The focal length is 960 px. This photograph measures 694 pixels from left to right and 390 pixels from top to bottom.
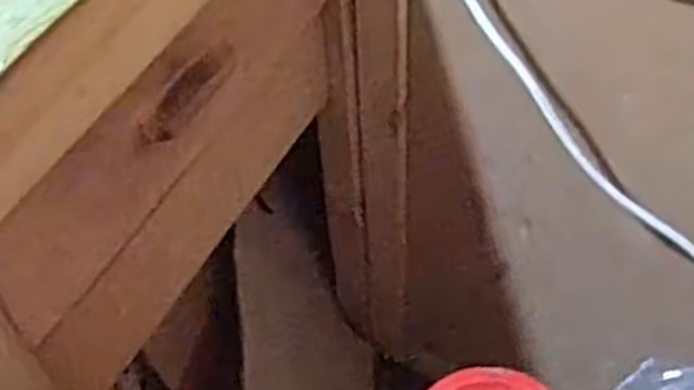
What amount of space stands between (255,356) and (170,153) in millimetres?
378

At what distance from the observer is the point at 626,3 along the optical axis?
30.67 inches

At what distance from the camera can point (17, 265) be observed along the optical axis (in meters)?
0.622

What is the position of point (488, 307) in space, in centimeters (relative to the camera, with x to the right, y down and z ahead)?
(17.5, 14.0, 120.1)

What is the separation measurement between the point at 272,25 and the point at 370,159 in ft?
0.953

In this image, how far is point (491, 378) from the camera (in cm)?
57.8

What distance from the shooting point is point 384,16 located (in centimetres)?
90.8

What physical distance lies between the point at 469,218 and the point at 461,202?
26 millimetres

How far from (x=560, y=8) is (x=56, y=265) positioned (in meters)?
0.460

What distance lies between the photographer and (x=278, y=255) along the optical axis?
1.171m

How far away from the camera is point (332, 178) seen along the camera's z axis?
43.83 inches

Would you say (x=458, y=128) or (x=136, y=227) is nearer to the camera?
(x=136, y=227)

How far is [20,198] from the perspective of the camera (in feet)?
1.958

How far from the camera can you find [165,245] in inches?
32.06

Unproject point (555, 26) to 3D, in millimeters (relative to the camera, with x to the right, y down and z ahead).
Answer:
(181, -146, 833)

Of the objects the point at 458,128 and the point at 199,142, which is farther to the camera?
the point at 458,128

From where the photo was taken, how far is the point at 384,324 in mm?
1320

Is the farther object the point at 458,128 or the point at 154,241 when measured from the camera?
the point at 458,128

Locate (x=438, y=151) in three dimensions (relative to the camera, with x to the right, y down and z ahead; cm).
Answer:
(9.8, -4.6, 102.8)

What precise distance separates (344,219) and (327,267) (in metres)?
0.138

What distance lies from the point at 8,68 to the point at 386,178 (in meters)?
0.603
